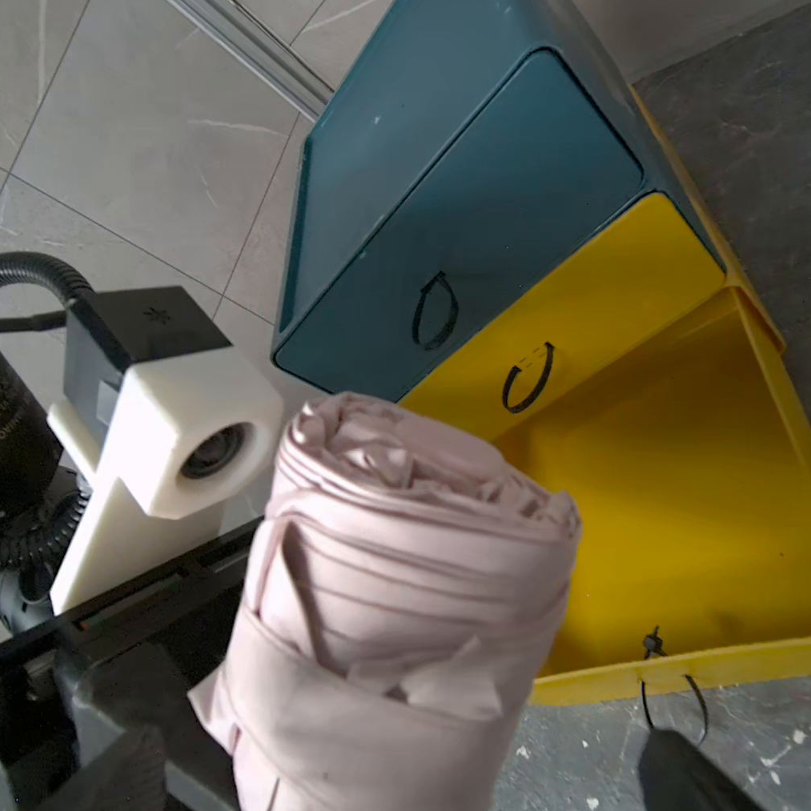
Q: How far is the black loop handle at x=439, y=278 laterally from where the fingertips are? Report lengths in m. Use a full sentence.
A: Compared with the fingertips, the black loop handle at x=439, y=278 sits off to the side by 0.012m right.
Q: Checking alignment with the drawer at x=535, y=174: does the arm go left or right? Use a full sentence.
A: From the hand's current position, the drawer at x=535, y=174 is to the right.
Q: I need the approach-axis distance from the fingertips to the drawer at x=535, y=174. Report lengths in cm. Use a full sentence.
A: Depth-wise, along the approach, the drawer at x=535, y=174 lies in front of the fingers by 17.5cm.
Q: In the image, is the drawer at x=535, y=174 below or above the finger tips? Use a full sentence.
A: The drawer at x=535, y=174 appears above the finger tips in the image.
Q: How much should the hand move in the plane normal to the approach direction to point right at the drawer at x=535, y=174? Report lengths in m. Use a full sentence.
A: Aligning the claw with the drawer at x=535, y=174 in the gripper frame takes 0.049m right and 0.082m up.
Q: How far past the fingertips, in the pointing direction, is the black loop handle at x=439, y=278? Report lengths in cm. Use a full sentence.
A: Looking down the gripper's axis, the fingertips are behind the black loop handle at x=439, y=278 by 19.6cm.
